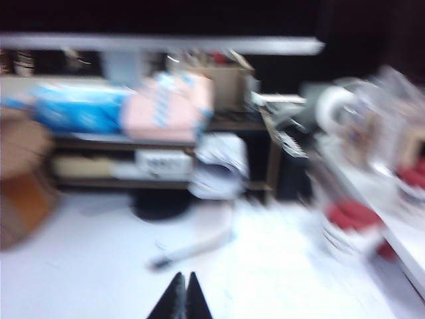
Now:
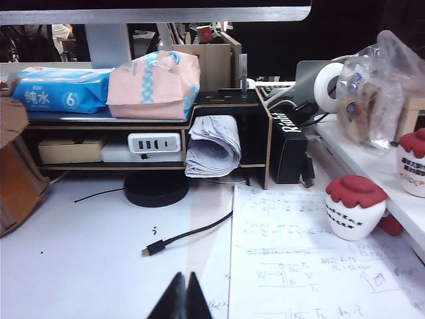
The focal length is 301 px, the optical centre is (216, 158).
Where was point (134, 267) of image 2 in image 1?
[140, 281]
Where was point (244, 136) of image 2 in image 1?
[249, 157]
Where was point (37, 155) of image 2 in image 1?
[53, 169]
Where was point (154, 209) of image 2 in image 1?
[159, 225]
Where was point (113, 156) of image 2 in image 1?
[126, 174]
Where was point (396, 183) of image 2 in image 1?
[393, 211]
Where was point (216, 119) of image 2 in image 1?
[225, 142]
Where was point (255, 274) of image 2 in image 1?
[254, 294]
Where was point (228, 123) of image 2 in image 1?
[235, 146]
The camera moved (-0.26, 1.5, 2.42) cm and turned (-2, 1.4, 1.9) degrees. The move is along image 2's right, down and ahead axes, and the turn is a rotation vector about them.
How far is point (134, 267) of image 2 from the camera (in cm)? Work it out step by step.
Match in image 1: (140, 281)
Lens distortion: small
Without the rotation = (140, 281) rotated by (2, -1.4, -1.9) degrees = (137, 272)
Disparity in y = 272 - 267 = 5 px, too small to triangulate
Estimated depth ≈ 33.2 cm
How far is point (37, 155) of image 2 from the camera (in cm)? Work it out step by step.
Match in image 1: (53, 169)
Lens distortion: small
Without the rotation = (53, 169) rotated by (2, -1.4, -1.9) degrees = (44, 164)
Disparity in y = 164 - 155 = 9 px, too small to triangulate
Estimated depth ≈ 46.8 cm
